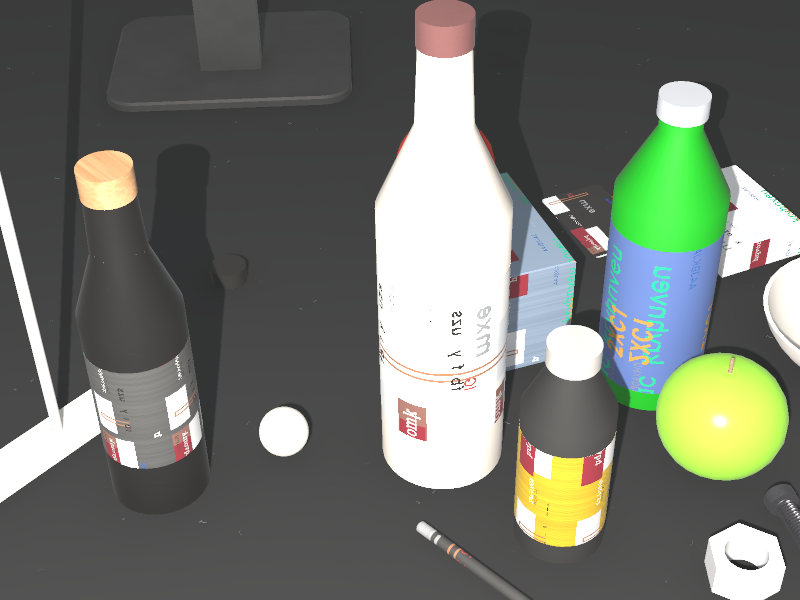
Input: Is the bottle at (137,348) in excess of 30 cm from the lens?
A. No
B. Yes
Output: B
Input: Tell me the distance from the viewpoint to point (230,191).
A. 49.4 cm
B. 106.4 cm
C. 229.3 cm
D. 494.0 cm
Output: B
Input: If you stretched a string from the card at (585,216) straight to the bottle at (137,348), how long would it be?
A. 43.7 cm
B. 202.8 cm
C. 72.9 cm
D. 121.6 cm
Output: A
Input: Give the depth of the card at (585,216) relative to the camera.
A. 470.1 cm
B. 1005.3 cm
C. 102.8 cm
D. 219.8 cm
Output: C
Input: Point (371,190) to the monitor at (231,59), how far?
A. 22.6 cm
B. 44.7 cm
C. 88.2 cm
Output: A
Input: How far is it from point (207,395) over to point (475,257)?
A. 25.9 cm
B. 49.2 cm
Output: A
